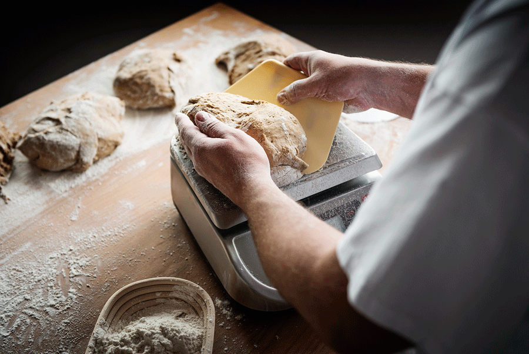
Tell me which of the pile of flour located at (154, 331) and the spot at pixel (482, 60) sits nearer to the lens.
Pretty sure it's the spot at pixel (482, 60).
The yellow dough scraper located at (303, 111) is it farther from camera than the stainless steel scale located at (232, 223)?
Yes
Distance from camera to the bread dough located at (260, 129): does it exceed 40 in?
No
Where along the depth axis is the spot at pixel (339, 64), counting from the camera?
I'd estimate 60.5 cm.
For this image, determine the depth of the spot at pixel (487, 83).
Roughly 28.7 cm from the viewpoint.
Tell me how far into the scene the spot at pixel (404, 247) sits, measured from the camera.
I'd estimate 30.4 cm.
